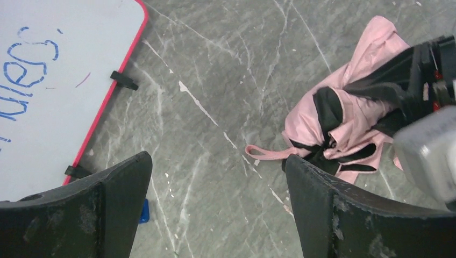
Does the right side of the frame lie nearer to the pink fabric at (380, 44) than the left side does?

Yes.

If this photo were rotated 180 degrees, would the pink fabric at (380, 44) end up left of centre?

Yes.

